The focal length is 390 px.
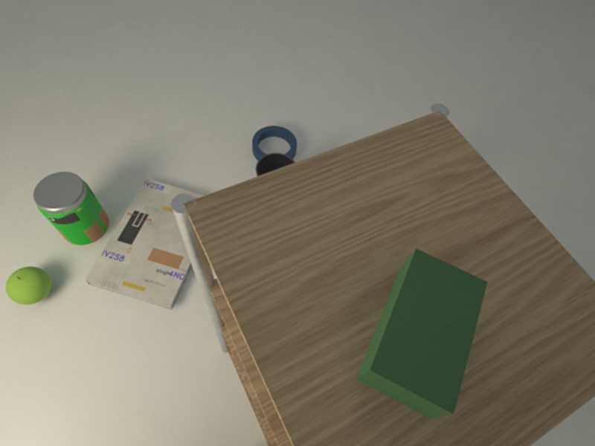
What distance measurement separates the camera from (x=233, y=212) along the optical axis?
0.890ft

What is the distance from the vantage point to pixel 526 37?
3.963 feet

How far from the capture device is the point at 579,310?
10.21 inches

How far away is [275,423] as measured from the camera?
0.35m

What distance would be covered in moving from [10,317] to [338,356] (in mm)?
674

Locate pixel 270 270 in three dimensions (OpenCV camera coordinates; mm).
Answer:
(-18, 31, 253)

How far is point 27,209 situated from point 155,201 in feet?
0.81

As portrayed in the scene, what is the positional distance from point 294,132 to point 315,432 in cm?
78.9

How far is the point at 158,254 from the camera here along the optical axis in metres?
0.72

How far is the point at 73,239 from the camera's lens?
2.342 feet

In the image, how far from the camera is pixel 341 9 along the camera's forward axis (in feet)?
3.91

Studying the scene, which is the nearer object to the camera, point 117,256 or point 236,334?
point 236,334

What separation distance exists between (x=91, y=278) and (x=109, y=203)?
170mm

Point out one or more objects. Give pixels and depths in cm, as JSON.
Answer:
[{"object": "block", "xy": [425, 335], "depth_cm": 20.9}, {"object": "jar", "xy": [71, 207], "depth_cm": 64.3}, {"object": "book", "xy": [146, 250], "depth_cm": 72.6}]

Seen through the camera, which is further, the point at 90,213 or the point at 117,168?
the point at 117,168

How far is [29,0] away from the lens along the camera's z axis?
3.529 feet

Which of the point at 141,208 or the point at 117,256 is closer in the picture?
the point at 117,256

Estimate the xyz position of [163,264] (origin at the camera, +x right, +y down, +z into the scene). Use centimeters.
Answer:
(-24.5, 7.7, 71.5)
